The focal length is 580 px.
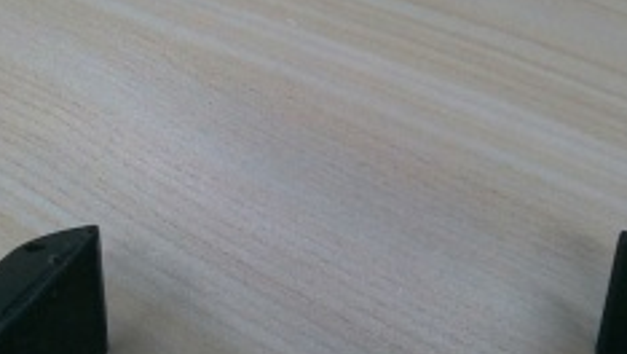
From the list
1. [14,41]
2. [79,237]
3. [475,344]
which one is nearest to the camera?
[79,237]

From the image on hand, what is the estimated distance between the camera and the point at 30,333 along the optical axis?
2.42 inches

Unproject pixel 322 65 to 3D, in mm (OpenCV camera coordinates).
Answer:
(2, -25, 134)

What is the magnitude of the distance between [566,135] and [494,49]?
0.088ft

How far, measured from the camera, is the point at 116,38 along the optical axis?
0.450 feet

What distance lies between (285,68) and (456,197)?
0.05 m

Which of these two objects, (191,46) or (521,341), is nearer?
(521,341)

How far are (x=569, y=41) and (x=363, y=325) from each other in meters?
0.09

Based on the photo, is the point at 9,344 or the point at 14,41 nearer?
the point at 9,344

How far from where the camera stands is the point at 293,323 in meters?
0.10

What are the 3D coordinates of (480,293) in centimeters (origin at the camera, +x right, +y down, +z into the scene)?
(3.1, 2.2, 10.7)

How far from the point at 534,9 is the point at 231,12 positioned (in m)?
0.07

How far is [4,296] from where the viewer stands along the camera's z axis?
0.06m

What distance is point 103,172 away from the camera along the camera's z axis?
11.9 cm

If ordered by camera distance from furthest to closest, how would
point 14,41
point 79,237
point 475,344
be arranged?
1. point 14,41
2. point 475,344
3. point 79,237

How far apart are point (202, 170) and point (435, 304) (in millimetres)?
53

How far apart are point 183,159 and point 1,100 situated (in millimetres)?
45

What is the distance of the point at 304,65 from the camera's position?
0.13 metres

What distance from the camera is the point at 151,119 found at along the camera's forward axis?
4.95 inches

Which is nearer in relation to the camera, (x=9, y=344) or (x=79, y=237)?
(x=9, y=344)

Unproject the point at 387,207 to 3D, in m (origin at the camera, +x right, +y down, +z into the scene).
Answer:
(0.014, 0.006, 0.116)

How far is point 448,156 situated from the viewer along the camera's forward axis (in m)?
0.12

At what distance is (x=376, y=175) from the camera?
120 millimetres
